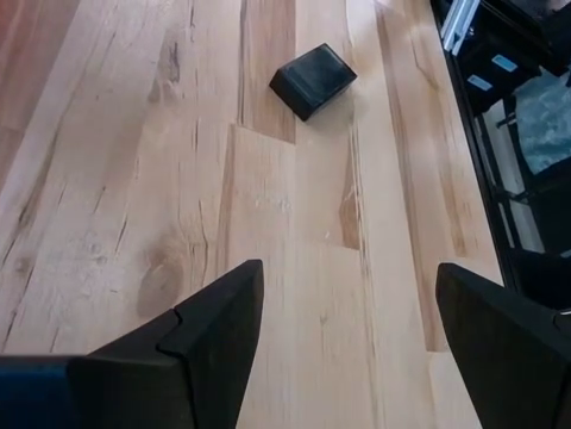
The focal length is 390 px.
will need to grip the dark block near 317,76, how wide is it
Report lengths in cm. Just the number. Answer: 3.5
